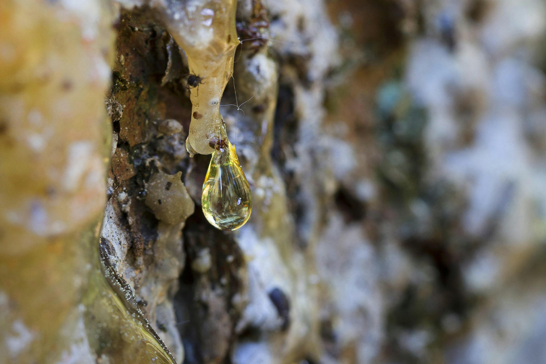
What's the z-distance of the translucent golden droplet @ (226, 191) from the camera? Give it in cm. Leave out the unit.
9.3
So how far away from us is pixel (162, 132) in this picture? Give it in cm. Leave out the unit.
10.4
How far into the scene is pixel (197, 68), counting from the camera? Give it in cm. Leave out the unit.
8.9
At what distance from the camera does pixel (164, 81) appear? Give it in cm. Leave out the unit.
10.2
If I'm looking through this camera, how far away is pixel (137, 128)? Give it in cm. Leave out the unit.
10.2
